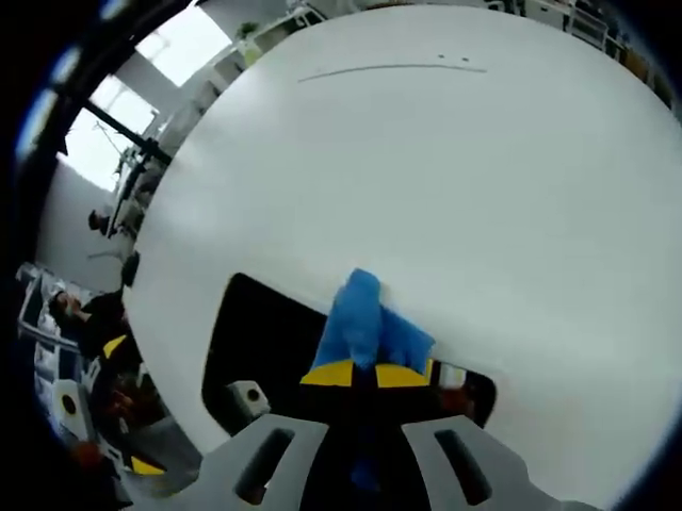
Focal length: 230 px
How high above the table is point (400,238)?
0.0 centimeters
